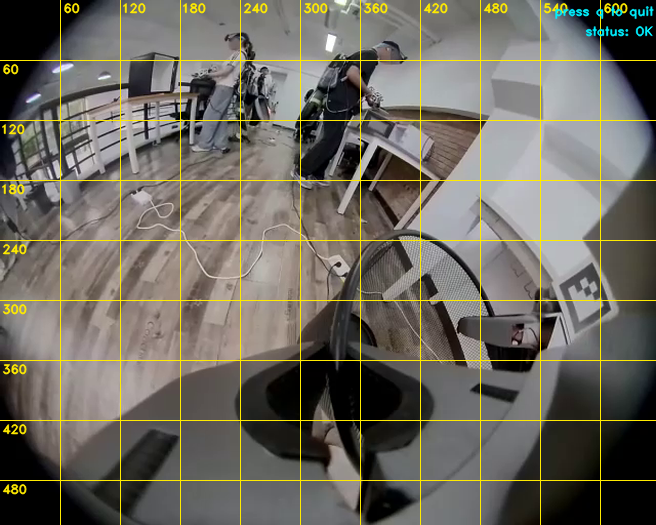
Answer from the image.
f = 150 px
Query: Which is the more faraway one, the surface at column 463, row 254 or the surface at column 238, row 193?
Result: the surface at column 238, row 193
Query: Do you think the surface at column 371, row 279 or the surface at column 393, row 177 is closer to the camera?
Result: the surface at column 371, row 279
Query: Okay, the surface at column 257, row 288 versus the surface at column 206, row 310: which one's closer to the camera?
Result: the surface at column 206, row 310
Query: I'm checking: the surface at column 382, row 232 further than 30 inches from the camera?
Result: yes
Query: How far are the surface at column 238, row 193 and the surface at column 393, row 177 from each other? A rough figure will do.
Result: 76 inches
